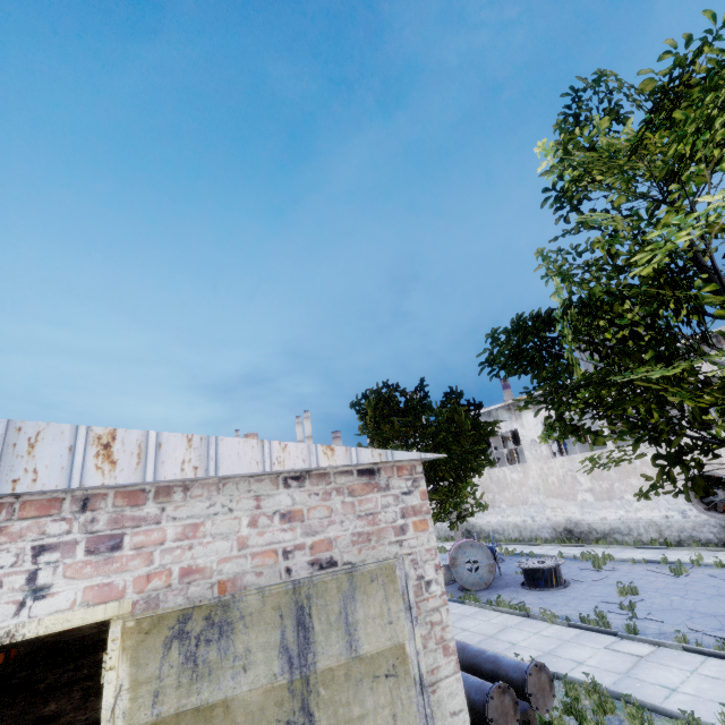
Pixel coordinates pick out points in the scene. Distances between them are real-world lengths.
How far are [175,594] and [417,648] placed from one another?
2401 millimetres

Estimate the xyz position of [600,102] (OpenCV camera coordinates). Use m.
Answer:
(4.76, -5.19, 7.24)

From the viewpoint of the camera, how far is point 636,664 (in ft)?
28.7

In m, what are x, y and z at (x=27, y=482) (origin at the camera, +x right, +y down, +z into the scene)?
(-2.62, 0.94, 2.84)

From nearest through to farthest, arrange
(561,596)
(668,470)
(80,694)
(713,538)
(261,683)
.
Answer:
(261,683)
(668,470)
(80,694)
(561,596)
(713,538)

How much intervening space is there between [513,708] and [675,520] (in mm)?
19359

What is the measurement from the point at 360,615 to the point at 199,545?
5.62 feet

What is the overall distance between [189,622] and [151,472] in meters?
1.31

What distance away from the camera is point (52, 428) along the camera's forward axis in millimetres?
3037

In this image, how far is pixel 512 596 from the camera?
1477 centimetres

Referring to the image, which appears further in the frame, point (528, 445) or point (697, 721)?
point (528, 445)

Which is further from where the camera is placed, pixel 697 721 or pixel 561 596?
pixel 561 596

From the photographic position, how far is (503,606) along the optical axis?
1362 cm

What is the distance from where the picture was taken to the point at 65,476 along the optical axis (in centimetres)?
297

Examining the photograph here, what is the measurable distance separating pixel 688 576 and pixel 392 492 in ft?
56.7

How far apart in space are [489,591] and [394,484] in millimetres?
15135

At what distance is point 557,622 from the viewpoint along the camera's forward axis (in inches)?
458

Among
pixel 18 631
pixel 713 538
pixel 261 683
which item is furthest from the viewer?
pixel 713 538

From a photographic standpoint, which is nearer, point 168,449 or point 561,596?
point 168,449

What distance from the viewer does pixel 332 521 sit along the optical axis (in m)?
4.21

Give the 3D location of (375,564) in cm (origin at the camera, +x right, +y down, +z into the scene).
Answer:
(14, 212, 380)

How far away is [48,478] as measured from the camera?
2.91m

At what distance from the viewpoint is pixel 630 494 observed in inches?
829
